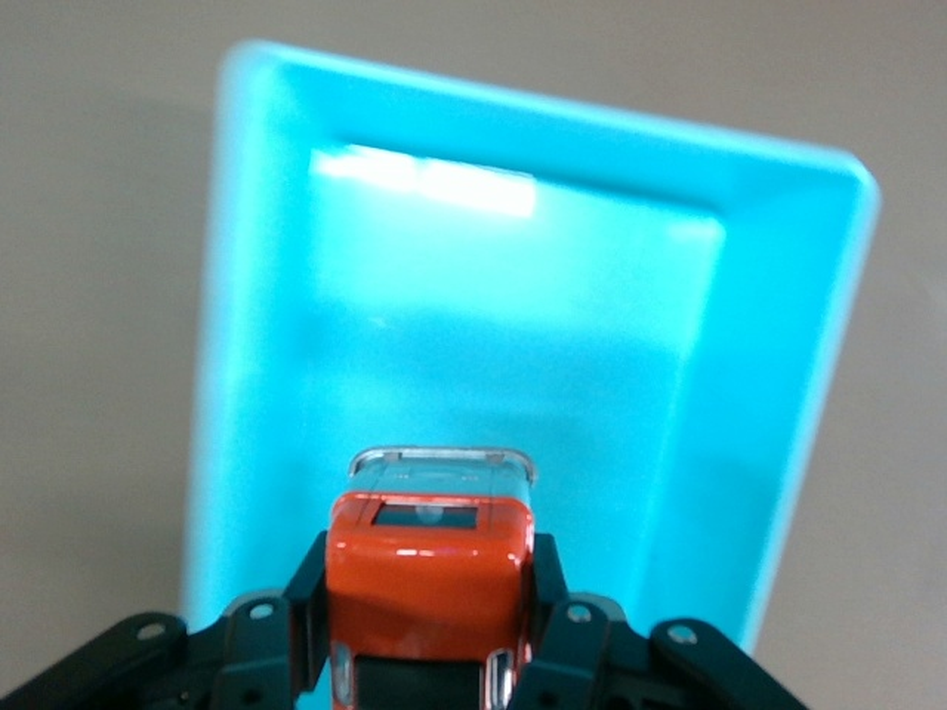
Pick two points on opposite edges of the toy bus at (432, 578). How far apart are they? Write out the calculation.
Actual span ≈ 4.4 cm
Endpoints: (325, 577), (528, 580)
Apparent span = sqrt((528 - 325)^2 + (580 - 577)^2) = 203 px
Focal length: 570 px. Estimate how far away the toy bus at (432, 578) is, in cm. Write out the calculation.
Depth = focal length * actual span / apparent span = 570 * 4.4 / 203 = 12.4 cm
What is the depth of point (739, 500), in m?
0.252
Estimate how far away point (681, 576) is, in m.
0.293
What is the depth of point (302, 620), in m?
0.121
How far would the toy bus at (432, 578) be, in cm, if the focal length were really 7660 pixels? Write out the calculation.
Depth = focal length * actual span / apparent span = 7660 * 4.4 / 203 = 166.0 cm
